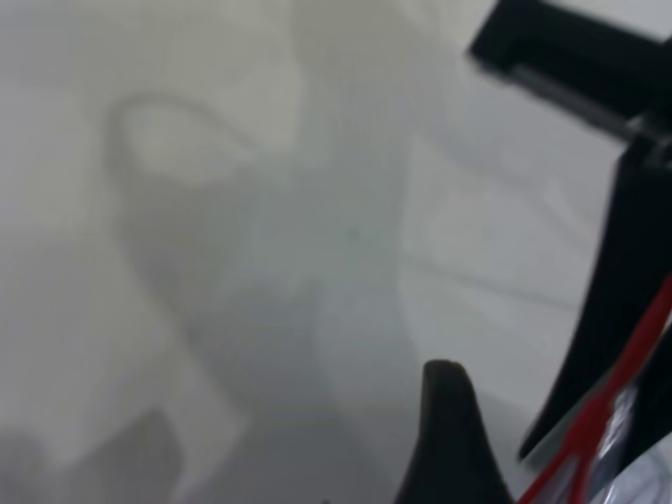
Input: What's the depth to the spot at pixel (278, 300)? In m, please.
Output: Roughly 0.256m.
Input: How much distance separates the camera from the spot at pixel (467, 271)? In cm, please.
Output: Roughly 31.1cm.
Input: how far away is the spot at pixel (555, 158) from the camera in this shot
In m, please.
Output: Roughly 0.370m.
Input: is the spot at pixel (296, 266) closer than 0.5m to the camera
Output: Yes.
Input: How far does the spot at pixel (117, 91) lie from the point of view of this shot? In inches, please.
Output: Roughly 9.7in.
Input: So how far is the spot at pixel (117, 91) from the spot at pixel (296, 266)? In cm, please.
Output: Roughly 9.6cm.
